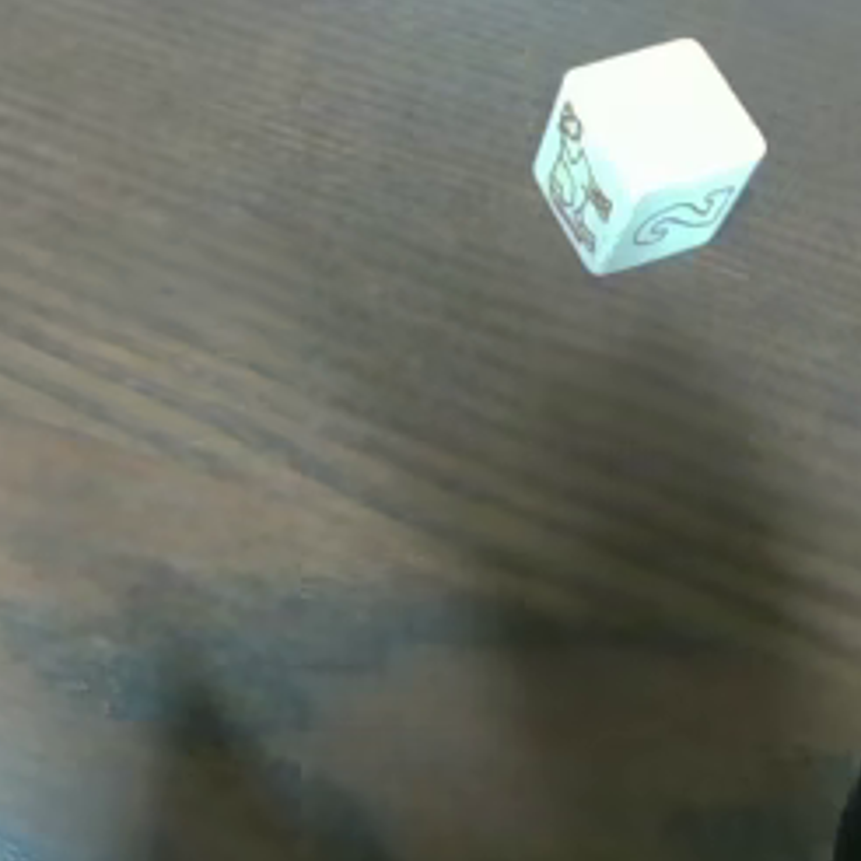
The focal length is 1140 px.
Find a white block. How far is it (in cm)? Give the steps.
Position in the image: (656, 148)
Opposite edges: (551, 200), (739, 106)
Size in pixels = sqrt((739 - 551)**2 + (200 - 106)**2) = 210 px
True size ~ 3.9 cm
Distance from the camera = focal length * true size / size in pixels = 1140 * 3.9 / 210 = 21.2 cm
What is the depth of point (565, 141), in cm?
22.0
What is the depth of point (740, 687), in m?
0.195
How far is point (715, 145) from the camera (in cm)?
20.9
